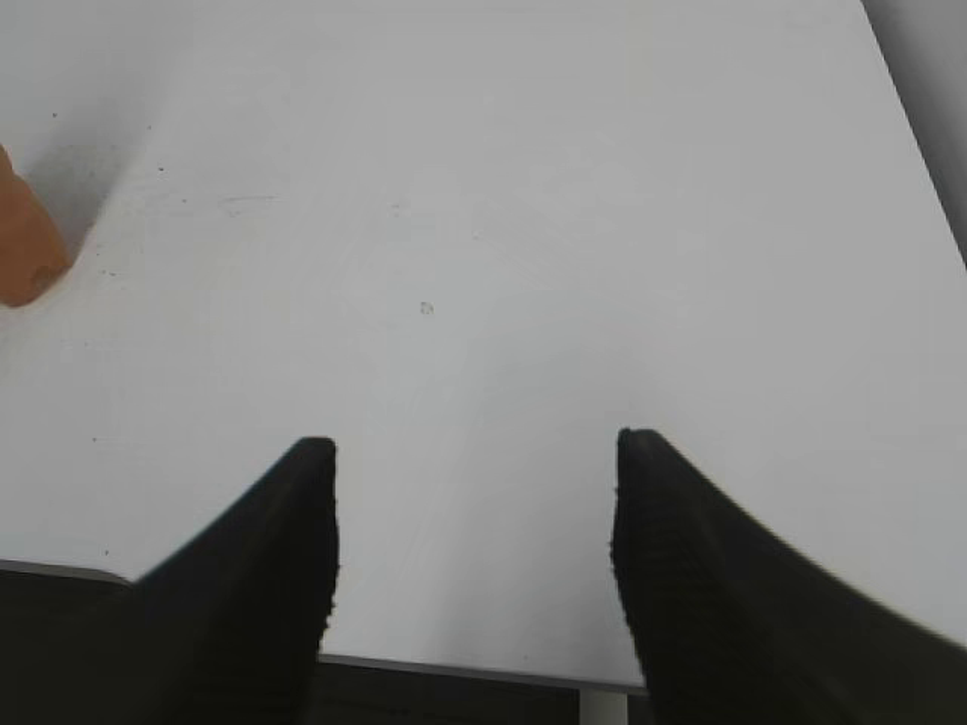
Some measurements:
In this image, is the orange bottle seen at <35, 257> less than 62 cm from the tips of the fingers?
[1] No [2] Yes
2
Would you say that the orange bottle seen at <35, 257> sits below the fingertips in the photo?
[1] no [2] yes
1
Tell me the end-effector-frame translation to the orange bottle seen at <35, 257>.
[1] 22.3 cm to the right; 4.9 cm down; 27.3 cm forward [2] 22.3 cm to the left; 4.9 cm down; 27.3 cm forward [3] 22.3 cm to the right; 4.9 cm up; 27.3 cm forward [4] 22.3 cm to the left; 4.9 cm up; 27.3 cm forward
2
